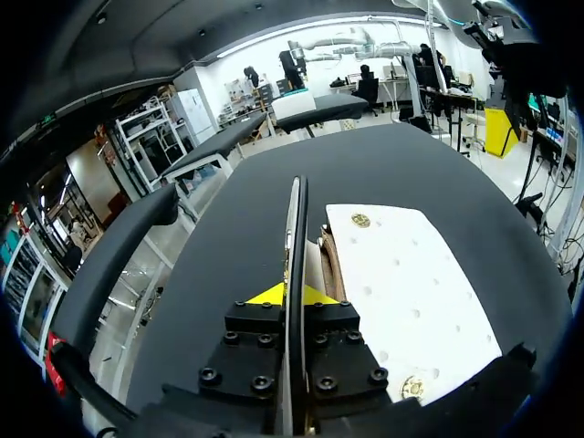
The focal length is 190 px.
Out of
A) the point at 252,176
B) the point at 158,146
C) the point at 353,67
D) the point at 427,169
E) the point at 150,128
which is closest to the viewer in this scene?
the point at 427,169

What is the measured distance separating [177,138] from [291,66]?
9.822ft

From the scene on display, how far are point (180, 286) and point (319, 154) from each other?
1.620 ft

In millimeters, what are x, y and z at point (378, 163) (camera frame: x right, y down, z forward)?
(203, -125, 411)

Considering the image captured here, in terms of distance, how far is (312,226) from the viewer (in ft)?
1.039

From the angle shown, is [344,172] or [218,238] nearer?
[218,238]

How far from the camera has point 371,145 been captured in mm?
504

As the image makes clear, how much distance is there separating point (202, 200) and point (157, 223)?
206.3 centimetres

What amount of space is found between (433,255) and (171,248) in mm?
2461

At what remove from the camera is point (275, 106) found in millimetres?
1352

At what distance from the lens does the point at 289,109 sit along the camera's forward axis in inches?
53.13

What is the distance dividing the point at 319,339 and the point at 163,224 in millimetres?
1175

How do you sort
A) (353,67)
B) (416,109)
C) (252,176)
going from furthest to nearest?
(353,67), (416,109), (252,176)

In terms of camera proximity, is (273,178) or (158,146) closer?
(273,178)

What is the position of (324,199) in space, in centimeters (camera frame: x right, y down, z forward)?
(6.2, -3.3, 36.5)

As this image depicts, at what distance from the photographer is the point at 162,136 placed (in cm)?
321.3

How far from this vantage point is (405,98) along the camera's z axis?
3.870 meters

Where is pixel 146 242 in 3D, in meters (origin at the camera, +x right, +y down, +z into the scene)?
(-1.220, 0.214, 1.277)

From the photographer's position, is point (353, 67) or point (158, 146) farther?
point (353, 67)

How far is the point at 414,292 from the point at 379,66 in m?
5.801

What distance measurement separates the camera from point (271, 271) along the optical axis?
0.270 m

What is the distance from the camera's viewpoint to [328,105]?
4.384 ft

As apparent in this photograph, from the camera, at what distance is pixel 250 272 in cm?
28.1
